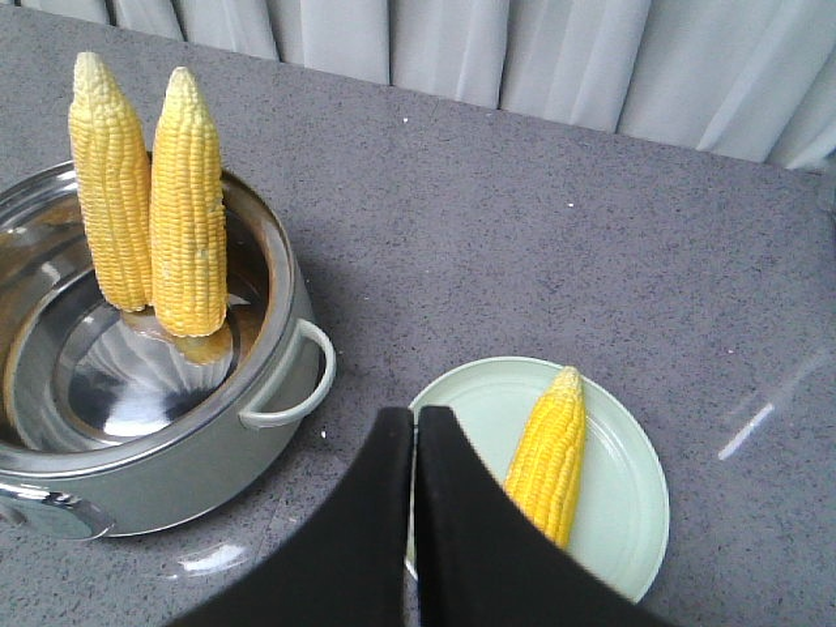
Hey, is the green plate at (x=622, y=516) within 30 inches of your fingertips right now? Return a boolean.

true

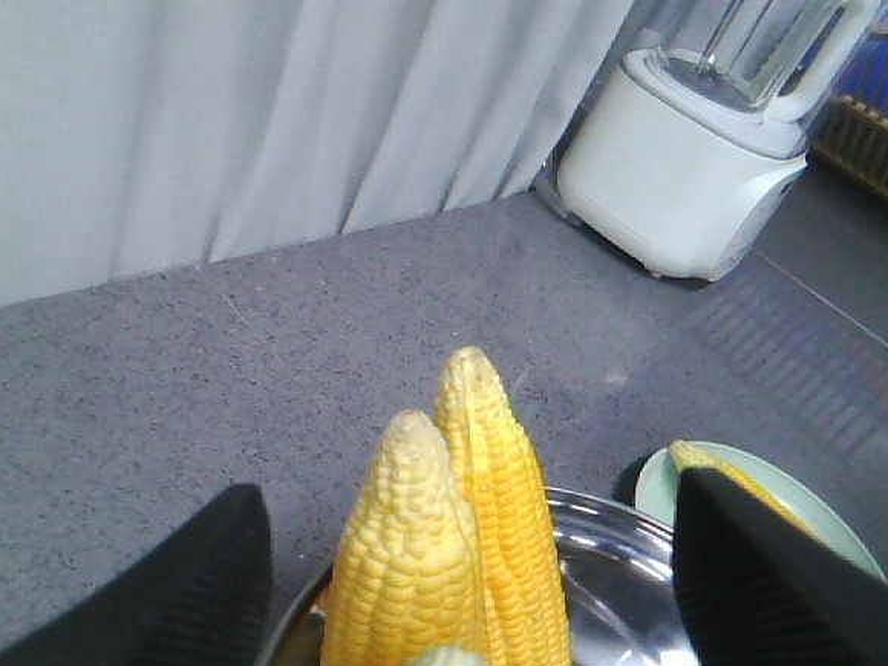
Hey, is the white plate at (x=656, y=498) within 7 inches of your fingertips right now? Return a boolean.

false

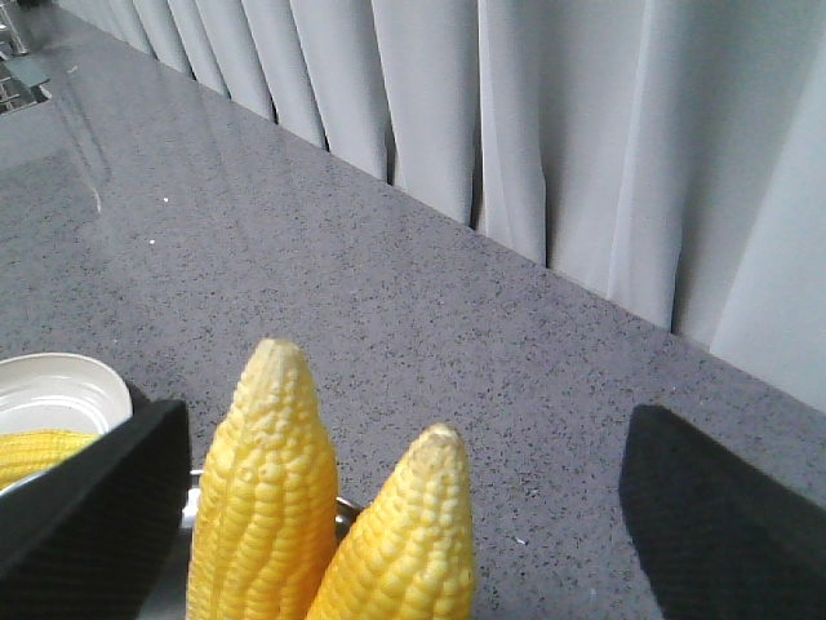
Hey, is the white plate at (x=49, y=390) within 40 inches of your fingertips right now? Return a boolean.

true

